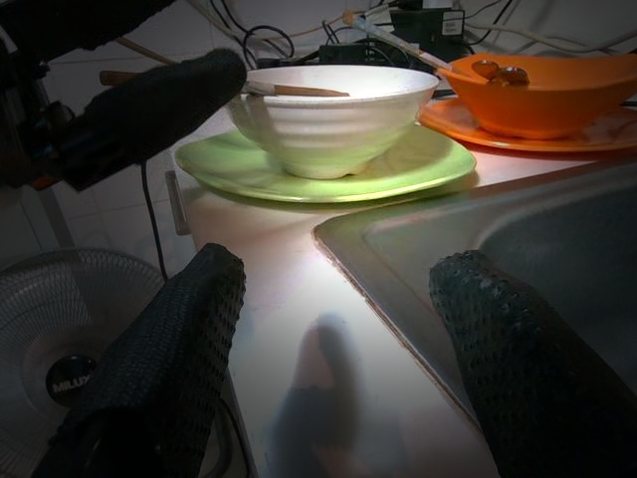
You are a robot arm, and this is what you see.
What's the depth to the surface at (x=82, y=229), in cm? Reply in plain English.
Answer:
Somewhere near 86.0 cm.
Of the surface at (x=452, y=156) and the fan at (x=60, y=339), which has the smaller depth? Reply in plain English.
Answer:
The surface at (x=452, y=156) is closer.
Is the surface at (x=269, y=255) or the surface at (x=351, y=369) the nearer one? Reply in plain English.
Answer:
the surface at (x=351, y=369)
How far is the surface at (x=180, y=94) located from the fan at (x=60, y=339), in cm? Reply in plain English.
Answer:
Around 90.2 cm.
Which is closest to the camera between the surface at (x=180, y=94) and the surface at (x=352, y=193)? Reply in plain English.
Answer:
The surface at (x=180, y=94) is closer.
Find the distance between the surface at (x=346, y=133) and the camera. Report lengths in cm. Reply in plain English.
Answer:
Roughly 24.3 cm.
